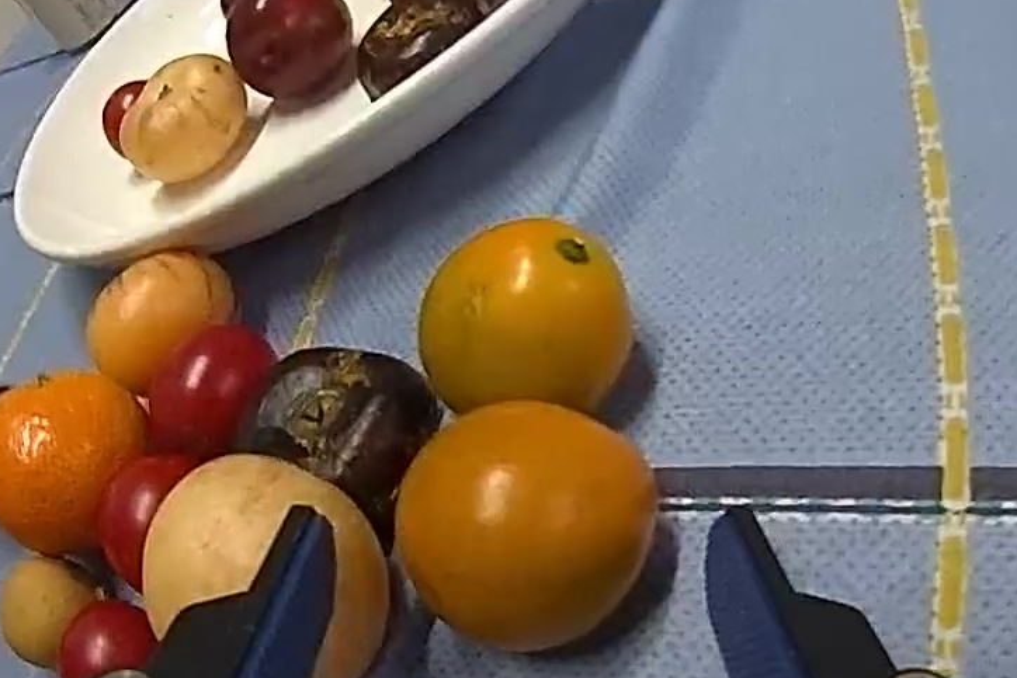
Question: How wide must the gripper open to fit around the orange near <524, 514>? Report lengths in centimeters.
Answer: approx. 3.7 centimetres

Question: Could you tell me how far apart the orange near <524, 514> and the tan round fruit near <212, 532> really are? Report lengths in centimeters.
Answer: approx. 5.1 centimetres

